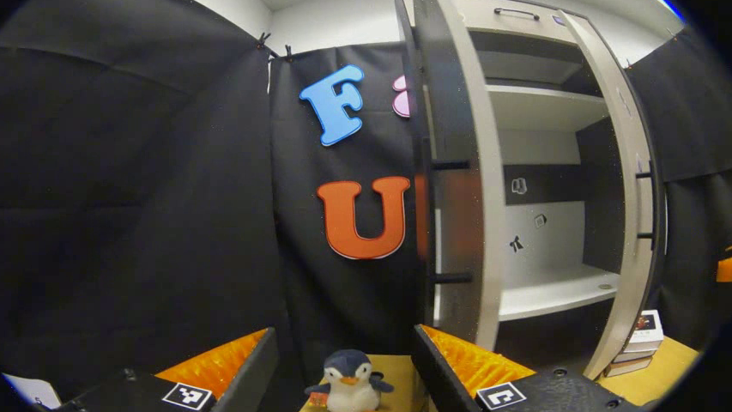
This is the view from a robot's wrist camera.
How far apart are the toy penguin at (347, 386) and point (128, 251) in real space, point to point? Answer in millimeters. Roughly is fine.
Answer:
611 mm
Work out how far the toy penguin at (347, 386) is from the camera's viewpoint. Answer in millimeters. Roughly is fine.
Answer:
501 mm
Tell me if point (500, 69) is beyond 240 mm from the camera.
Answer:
yes
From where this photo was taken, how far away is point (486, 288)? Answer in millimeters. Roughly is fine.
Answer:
161 mm
